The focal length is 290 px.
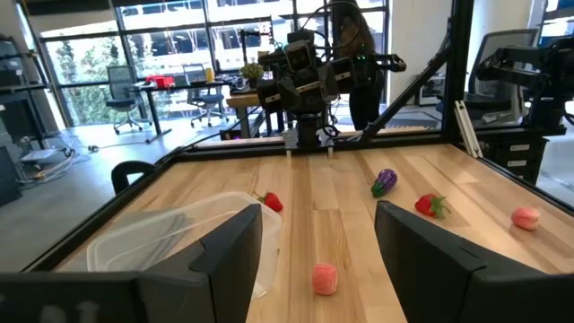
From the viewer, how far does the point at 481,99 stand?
229.2 centimetres

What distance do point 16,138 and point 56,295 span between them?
503.9cm

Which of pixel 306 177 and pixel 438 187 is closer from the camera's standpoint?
pixel 438 187

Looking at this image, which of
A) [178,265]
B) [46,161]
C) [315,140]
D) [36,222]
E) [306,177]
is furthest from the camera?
[46,161]

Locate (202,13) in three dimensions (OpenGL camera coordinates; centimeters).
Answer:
(-119.5, 205.6, -393.8)

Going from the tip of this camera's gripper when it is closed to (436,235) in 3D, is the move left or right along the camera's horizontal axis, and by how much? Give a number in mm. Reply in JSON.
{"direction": "right", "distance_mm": 28}

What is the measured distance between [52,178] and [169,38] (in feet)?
7.70

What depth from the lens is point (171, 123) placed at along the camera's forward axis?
14.580 ft

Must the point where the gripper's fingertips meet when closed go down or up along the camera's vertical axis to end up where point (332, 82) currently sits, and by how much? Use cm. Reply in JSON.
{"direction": "up", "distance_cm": 17.8}

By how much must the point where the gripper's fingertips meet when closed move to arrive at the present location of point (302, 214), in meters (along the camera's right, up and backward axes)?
(0.011, -0.062, -0.363)

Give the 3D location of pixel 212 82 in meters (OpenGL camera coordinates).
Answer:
(-0.996, 1.047, -3.720)

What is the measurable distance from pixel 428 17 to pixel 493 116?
222.1 centimetres

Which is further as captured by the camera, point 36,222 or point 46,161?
point 46,161

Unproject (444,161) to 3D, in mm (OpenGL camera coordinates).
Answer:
(337, 6, -629)

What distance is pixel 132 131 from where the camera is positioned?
15.152 feet

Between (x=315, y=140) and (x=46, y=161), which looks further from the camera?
(x=46, y=161)

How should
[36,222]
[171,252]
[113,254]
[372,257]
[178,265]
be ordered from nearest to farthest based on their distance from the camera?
[178,265] → [113,254] → [372,257] → [171,252] → [36,222]

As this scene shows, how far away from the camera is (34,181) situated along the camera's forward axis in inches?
131.92

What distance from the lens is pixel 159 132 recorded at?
429.3 centimetres

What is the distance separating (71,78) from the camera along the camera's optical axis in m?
4.36

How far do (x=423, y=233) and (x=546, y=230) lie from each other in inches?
17.29

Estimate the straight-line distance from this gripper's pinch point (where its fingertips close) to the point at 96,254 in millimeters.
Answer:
265

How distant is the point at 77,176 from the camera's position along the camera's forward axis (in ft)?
11.25

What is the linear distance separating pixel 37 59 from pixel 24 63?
16.3cm

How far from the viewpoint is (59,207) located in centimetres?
271.5

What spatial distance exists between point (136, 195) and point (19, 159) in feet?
12.96

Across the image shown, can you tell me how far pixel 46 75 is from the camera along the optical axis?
420.3cm
